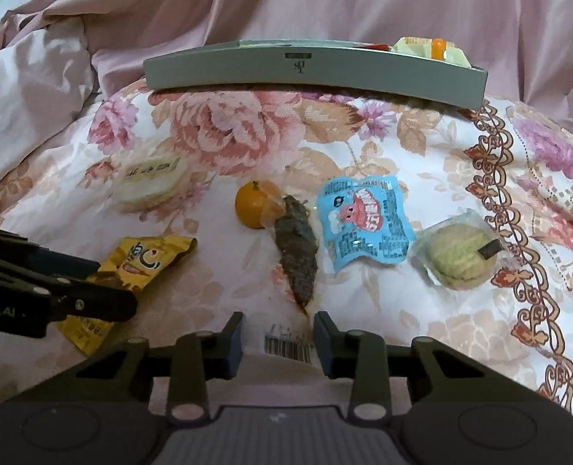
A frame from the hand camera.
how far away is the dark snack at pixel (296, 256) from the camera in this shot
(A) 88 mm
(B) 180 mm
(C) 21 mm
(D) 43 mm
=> B
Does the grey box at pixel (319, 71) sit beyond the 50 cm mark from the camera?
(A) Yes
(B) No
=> B
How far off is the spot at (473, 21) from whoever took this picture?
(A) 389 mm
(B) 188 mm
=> A
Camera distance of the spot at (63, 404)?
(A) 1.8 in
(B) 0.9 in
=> A
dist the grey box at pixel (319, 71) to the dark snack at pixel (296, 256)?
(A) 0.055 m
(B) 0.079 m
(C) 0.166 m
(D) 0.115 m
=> C
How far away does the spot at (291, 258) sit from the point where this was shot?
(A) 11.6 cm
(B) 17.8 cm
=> B
